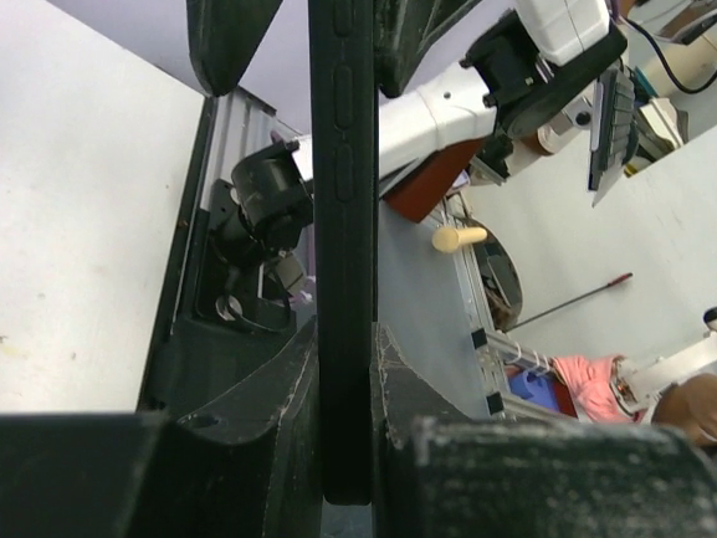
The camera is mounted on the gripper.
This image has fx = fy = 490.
How far is the point at [149, 224] to the point at [389, 347] in centimeters? Just the number.
46

Estimate the camera's range to the point at [587, 338]. Answer in centimeters. Just the number.
223

How far does the point at [648, 210] lie from the point of view of this shot in centimeters? Just the number.
223

